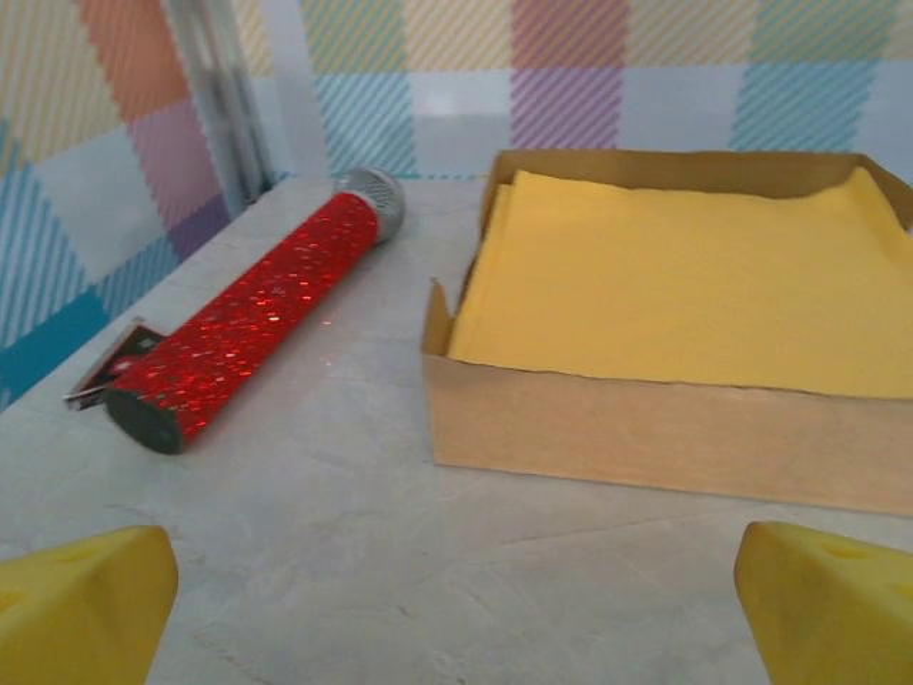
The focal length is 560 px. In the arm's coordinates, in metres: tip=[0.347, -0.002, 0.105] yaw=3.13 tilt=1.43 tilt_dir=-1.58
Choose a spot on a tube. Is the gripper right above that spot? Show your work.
Tube: pixel (250, 321)
Spot straight below the gripper: below the picture
Error right in the picture ≈ -0.097 m
Error up in the picture ≈ 0.168 m
Picture right, in the arm's axes = (cos(yaw), sin(yaw)) = (cos(3.13), sin(3.13)) = (-1.000, 0.012)
Picture up, in the arm's axes = (-sin(yaw), cos(yaw)) = (-0.012, -1.000)
Move = error right × picture right + error up × picture up = -0.097 × (-1.000, 0.012) + 0.168 × (-0.012, -1.000) = (0.095, -0.169) m
Goal = tip + move = (0.347, -0.002) + (0.095, -0.169) = (0.442, -0.171) m
Length of the move = √(0.095² + (-0.169)²) = 0.194 m
Lined up (within 0.02 m)? 0.194 ≥ 0.02, so no
